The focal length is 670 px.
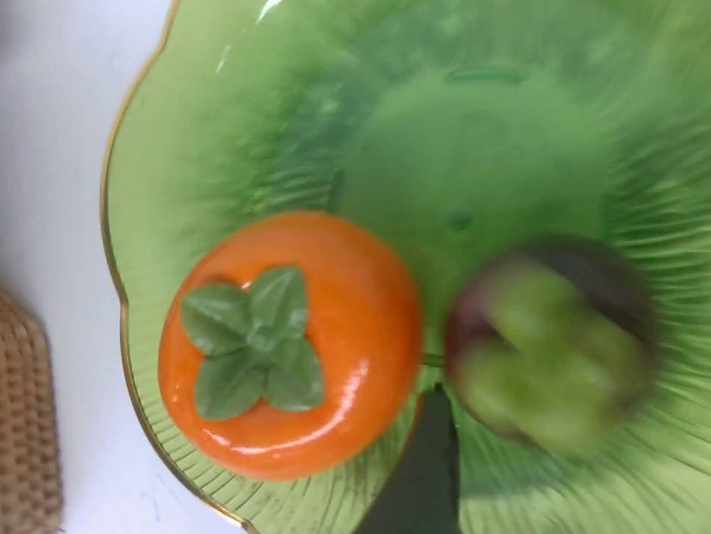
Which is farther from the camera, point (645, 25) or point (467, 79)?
point (467, 79)

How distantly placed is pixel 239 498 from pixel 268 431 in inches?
1.89

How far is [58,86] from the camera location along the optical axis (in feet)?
1.080

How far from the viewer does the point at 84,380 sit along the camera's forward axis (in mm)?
312

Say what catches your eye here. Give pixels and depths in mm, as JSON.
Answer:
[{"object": "round orange fruit", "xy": [341, 348], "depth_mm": 195}, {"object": "dark purple ball", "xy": [548, 340], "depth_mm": 163}, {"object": "green plate", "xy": [489, 111], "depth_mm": 238}]

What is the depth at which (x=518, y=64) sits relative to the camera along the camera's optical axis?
235 mm

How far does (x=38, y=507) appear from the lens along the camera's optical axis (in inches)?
11.76

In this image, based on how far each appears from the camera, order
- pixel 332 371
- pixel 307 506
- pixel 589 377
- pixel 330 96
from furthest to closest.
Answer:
pixel 330 96, pixel 307 506, pixel 332 371, pixel 589 377

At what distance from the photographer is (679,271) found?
8.14 inches

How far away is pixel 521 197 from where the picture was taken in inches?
9.12

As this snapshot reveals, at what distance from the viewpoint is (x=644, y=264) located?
0.697 feet

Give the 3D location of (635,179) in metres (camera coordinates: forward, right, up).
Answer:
(0.216, 0.091, 0.029)

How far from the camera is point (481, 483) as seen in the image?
0.729 ft

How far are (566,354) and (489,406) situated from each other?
26mm

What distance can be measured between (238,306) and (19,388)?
0.499 ft

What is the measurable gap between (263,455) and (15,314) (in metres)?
0.174

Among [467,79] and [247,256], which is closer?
[247,256]

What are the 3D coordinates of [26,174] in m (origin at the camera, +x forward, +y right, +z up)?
(0.334, -0.158, 0.044)
